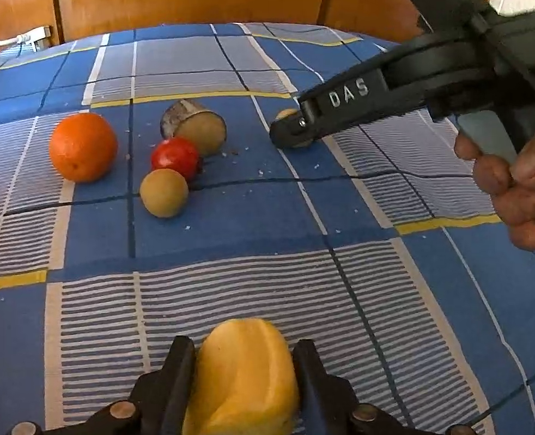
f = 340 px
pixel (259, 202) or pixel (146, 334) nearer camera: pixel (146, 334)
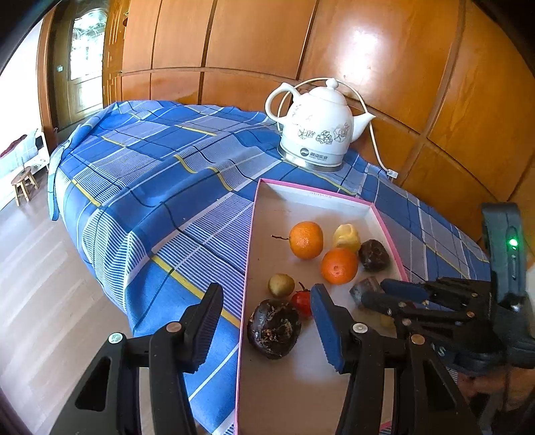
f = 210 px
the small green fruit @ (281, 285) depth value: 18.1 centimeters
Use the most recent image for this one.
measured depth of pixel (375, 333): 6.9 centimeters
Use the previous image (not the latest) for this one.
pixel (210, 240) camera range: 15.7 centimeters
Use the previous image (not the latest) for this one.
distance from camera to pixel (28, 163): 17.6 centimeters
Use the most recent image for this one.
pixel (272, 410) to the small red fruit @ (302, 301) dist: 10.1 centimeters
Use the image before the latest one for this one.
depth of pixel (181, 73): 27.9 centimeters
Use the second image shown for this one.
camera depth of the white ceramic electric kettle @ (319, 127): 34.5 centimeters
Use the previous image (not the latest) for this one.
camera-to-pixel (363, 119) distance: 12.3 centimeters
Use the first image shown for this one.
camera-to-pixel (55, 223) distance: 14.8 centimeters
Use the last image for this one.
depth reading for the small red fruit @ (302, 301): 17.4 centimeters
